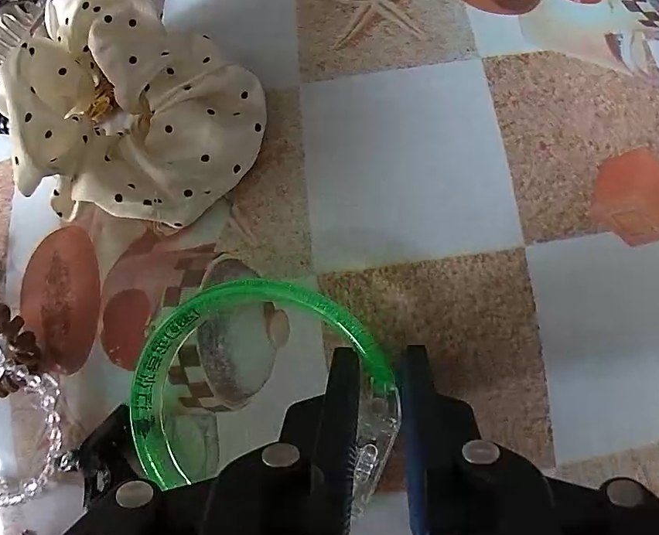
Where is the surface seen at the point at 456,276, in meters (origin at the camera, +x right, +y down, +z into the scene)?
(0.036, 0.003, 0.133)

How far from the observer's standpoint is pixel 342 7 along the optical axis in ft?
0.517

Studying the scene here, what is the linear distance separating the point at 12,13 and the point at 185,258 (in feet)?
0.514

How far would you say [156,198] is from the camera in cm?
13.6

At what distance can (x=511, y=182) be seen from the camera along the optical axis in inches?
5.28

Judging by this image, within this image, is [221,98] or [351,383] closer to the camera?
[351,383]

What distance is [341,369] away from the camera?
11.0cm

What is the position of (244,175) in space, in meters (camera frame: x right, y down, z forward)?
(-0.028, -0.030, 0.150)

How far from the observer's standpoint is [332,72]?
153 mm

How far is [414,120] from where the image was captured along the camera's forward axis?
0.471ft

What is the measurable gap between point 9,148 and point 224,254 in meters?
0.124

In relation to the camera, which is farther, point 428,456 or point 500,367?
point 500,367

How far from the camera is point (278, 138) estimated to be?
0.151 metres

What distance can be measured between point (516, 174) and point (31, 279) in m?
0.176

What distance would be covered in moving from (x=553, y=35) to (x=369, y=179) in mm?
84

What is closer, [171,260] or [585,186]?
[585,186]

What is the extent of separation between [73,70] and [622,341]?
18.9 centimetres

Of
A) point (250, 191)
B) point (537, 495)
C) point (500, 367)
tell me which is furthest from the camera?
point (250, 191)

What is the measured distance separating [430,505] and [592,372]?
0.078 m

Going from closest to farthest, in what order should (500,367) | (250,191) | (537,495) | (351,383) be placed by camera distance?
(537,495), (351,383), (500,367), (250,191)

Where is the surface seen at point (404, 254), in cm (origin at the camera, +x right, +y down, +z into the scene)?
(2.2, -0.4, 13.7)

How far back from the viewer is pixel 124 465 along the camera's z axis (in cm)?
13.0

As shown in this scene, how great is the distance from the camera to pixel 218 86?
13.7 cm
